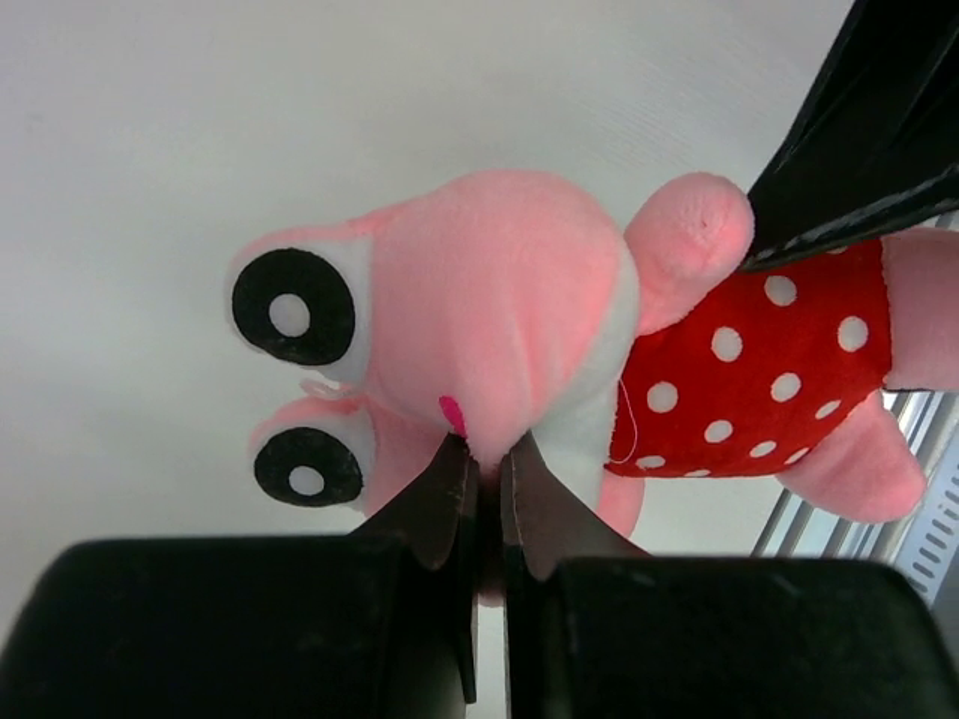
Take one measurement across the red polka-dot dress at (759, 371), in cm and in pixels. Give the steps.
Physical span ~ 6.9 cm
Opposite edges: (618, 407), (889, 340)
Span in pixels = sqrt((889 - 618)**2 + (407 - 340)**2) = 279 px
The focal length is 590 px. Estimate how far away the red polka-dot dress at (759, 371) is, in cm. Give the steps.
Distance from the camera = focal length * physical span / span in pixels = 590 * 6.9 / 279 = 14.6 cm
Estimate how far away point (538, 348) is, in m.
0.123
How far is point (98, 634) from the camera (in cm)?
3.1
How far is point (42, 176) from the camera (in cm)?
32.7
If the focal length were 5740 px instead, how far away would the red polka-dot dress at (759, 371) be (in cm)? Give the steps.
Distance from the camera = focal length * physical span / span in pixels = 5740 * 6.9 / 279 = 142.0 cm
